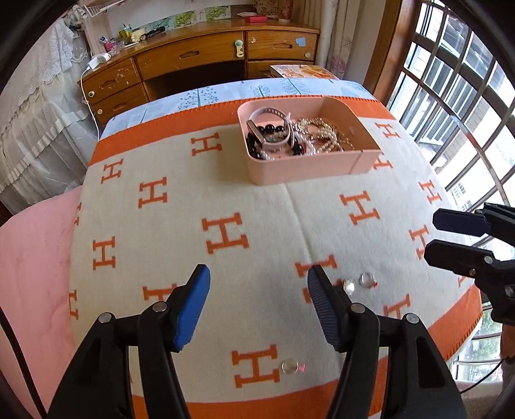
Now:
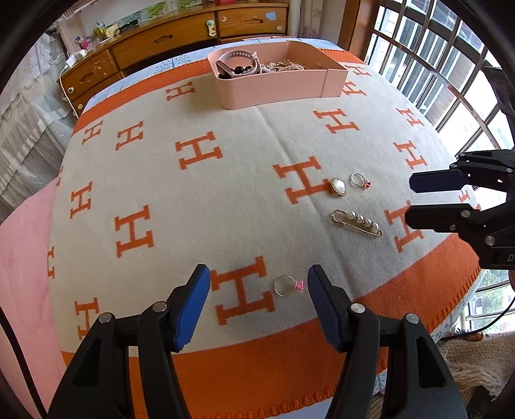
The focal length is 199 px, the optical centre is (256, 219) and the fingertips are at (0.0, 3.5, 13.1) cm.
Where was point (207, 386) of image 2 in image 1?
out of view
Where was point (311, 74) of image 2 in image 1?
[344, 156]
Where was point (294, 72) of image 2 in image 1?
[327, 153]
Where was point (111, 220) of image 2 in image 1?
[139, 288]
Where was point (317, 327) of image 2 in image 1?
[313, 393]
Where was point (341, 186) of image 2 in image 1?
[351, 288]
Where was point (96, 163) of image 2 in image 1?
[117, 215]
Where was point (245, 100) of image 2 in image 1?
[274, 178]
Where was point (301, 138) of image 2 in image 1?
[324, 232]
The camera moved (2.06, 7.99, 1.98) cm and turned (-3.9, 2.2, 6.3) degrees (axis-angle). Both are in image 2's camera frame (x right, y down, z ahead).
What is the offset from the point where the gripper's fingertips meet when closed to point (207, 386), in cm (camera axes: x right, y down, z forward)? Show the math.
Same point in image 1: out of view, so can't triangulate
Depth ≈ 11.6 cm
Right of the camera ≈ -4.0 cm
Down from the camera ≈ 13.8 cm
Offset = (right, down, depth) - fingertips = (-4.0, 13.8, 11.6) - (0.0, 3.5, 13.1) = (-4.0, 10.3, -1.5) cm
Would the fingertips close on that exact spot? no
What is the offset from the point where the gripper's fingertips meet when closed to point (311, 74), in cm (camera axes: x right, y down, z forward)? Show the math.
Same point in image 1: (344, 156)
Lens distortion: too large to triangulate
Depth ≈ 19.3 cm
Right of the camera ≈ 6.9 cm
Down from the camera ≈ -18.1 cm
Offset = (right, down, depth) - fingertips = (6.9, -18.1, 19.3) - (0.0, 3.5, 13.1) = (6.9, -21.6, 6.2) cm
Would the fingertips close on that exact spot? no
